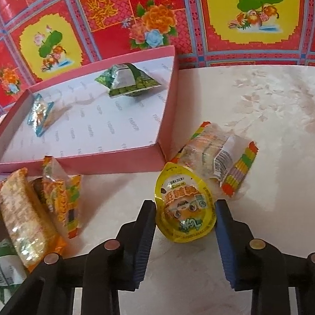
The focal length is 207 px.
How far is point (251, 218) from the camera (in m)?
0.125
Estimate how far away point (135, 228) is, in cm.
9.0
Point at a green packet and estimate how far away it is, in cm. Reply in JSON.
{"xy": [127, 80], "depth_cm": 20.5}
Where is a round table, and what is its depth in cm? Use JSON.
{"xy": [303, 145], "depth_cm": 15.0}
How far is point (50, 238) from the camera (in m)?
0.117
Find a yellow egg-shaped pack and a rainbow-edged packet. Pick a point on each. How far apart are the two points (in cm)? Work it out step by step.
Yellow egg-shaped pack: at (186, 211), depth: about 11.1 cm
Rainbow-edged packet: at (219, 159), depth: about 13.5 cm
Difference across the image: about 3.6 cm
Depth difference = 13.5 - 11.1 = 2.4 cm
Distance = sqrt(difference across the image^2 + depth difference^2) = sqrt(3.6^2 + 2.4^2) = 4.3 cm
